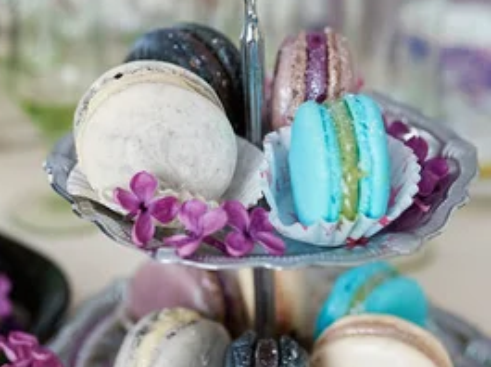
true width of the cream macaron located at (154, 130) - 0.053 m.
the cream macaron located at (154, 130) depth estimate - 0.575 m.
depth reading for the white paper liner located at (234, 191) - 0.593 m.
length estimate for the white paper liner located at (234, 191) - 0.063 m.
